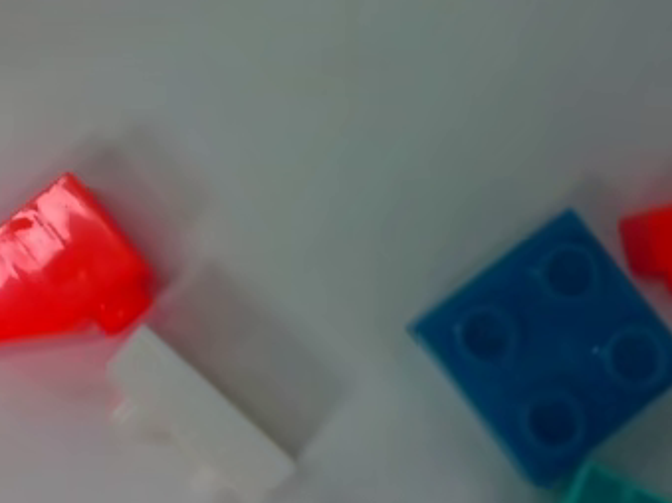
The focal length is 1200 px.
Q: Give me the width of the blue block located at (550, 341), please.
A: Approx. 3.1 centimeters.
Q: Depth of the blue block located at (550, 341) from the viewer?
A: Approx. 18.4 centimeters.
